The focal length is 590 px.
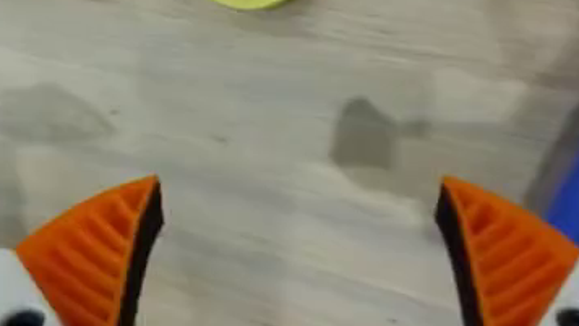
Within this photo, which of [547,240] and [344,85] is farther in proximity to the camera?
[344,85]

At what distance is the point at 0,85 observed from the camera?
0.454 m

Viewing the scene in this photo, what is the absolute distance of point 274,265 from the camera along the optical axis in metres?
0.413

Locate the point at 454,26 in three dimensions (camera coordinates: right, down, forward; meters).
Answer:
(0.095, -0.078, 0.340)

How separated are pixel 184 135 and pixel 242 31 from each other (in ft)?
0.277

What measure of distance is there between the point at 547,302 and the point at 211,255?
0.294 metres

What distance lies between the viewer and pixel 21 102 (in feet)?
1.480

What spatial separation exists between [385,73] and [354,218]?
95 millimetres

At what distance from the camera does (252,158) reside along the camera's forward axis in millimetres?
400

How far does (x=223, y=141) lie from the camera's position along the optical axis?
404mm

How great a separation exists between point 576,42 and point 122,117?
296 mm

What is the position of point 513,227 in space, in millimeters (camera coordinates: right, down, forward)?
(69, 20, 184)

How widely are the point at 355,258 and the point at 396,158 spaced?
7.4 centimetres

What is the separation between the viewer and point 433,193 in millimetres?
366

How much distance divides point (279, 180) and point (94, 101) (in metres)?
0.150

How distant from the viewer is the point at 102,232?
0.181 m

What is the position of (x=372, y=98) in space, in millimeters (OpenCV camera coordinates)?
(51, -40, 364)

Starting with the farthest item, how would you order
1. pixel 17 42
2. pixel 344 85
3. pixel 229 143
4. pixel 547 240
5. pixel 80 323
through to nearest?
pixel 17 42
pixel 229 143
pixel 344 85
pixel 547 240
pixel 80 323

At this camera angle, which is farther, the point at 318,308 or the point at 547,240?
the point at 318,308

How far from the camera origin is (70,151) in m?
0.446

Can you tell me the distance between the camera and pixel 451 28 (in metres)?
0.341

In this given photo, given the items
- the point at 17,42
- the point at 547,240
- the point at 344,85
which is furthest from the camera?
the point at 17,42

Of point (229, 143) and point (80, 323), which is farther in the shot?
point (229, 143)
